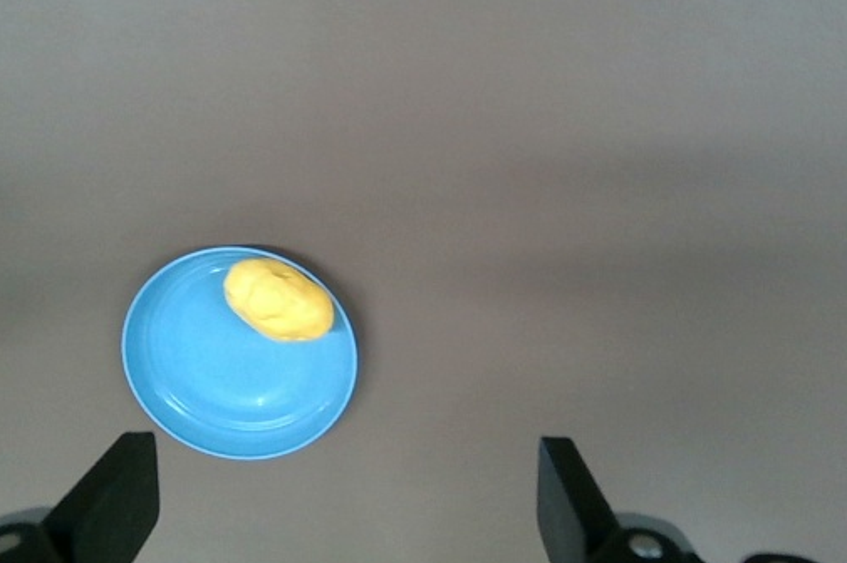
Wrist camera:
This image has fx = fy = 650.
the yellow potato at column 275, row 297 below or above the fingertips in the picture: Above.
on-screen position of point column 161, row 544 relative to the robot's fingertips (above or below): Below.
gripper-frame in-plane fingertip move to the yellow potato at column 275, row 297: Left 7.8 centimeters, then down 4.1 centimeters.
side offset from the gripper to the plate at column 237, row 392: Left 12.6 centimeters.
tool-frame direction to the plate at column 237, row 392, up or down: Down.
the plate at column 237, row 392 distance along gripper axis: 39.6 centimeters.
